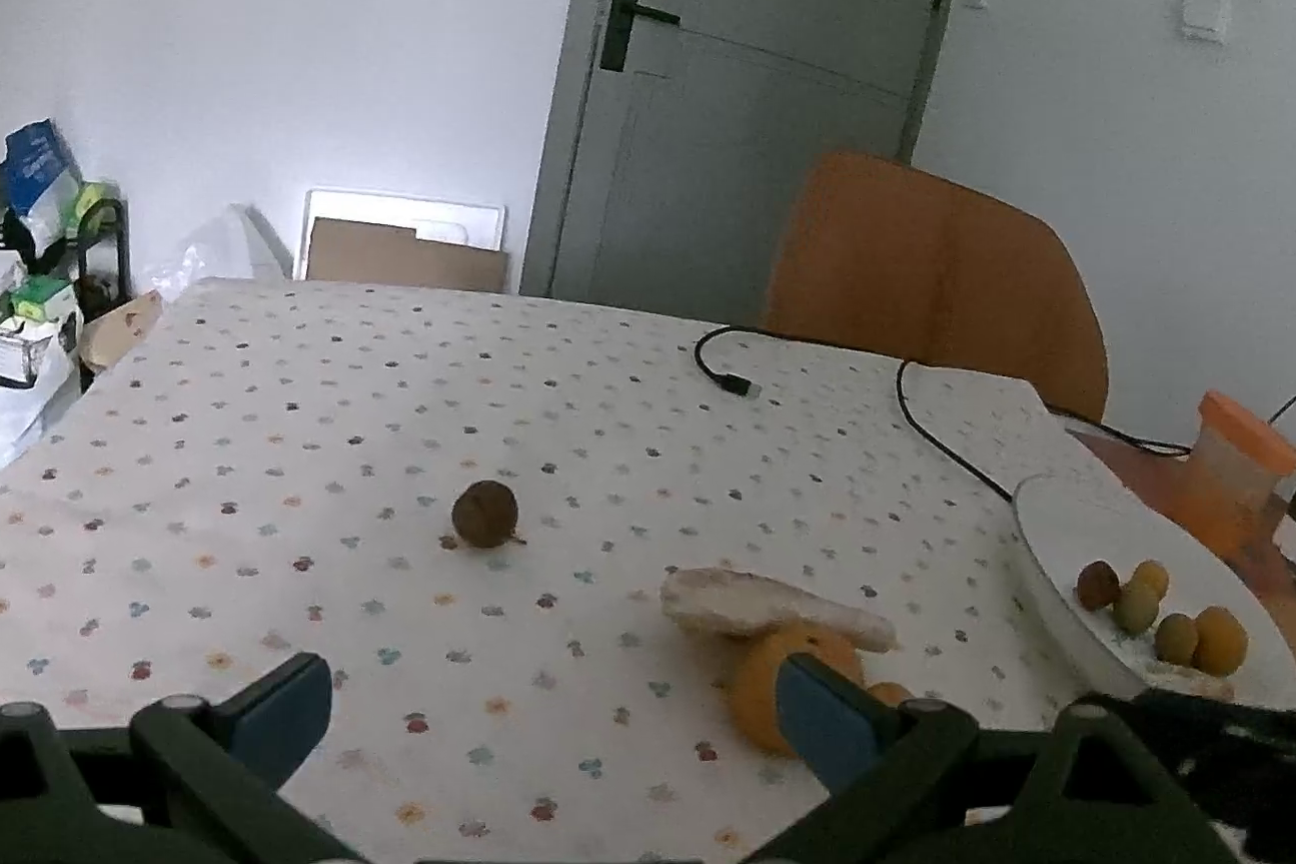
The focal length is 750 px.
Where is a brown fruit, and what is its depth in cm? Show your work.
Position in the image: (484, 515)
Endpoints: (485, 481), (485, 549)
Size in pixels = 549 - 481 = 68 px
True size ~ 2.5 cm
Distance = focal length * true size / size in pixels = 750 * 2.5 / 68 = 27.6 cm
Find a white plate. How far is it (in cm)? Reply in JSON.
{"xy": [1068, 528], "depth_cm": 33.8}
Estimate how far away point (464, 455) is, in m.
0.333
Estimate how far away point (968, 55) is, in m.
1.286
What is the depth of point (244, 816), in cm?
6.7
